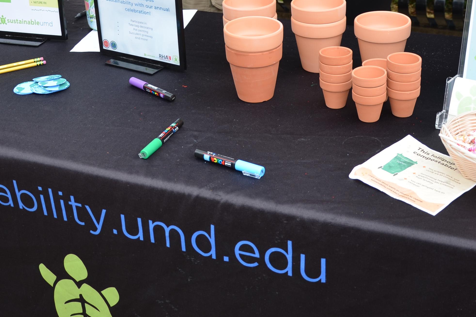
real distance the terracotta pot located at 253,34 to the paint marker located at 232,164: 0.3 metres.
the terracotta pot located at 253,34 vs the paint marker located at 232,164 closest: The paint marker.
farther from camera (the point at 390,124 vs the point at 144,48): The point at 144,48.
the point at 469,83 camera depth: 1.4 metres.
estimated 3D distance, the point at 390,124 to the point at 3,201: 0.7 metres.
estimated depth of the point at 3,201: 1.5 metres.
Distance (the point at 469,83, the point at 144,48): 0.7 metres.
